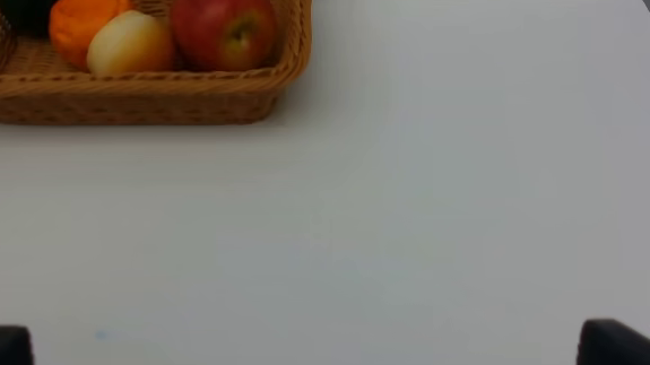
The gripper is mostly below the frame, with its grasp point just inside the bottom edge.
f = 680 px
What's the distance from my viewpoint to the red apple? 525 mm.
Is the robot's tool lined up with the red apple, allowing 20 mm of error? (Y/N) N.
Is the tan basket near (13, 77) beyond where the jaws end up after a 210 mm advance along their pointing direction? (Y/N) Y.
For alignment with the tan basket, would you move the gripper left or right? Left.
